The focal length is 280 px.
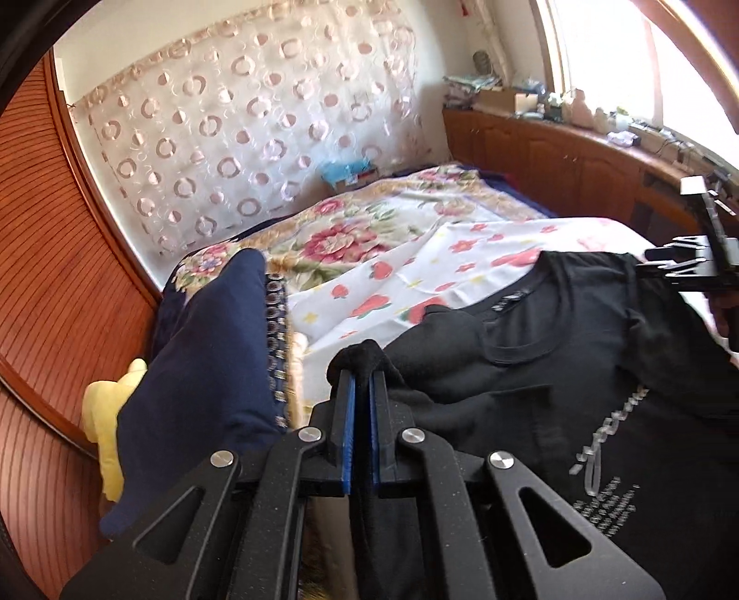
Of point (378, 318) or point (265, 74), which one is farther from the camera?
point (265, 74)

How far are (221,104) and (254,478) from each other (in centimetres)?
184.8

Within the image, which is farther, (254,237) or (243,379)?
(254,237)

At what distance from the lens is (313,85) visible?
1.299 meters

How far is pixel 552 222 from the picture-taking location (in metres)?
0.379

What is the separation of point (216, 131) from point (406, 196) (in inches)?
47.48

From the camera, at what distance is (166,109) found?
104.4 cm

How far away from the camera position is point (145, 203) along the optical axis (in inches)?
52.13

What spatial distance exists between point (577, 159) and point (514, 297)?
1.283 m

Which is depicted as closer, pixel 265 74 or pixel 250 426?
pixel 250 426

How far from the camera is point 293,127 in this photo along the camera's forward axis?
1437 millimetres

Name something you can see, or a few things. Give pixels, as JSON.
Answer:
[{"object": "wooden slatted wall", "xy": [56, 259]}]

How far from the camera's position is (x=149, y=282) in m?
0.898

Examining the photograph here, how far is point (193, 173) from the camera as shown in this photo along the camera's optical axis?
1365mm

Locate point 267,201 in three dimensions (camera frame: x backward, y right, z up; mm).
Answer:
(-1660, -612, 701)

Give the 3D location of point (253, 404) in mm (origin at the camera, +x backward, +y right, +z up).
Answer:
(-166, -70, -60)

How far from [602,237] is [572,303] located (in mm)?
194

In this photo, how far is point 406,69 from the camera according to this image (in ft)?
4.430
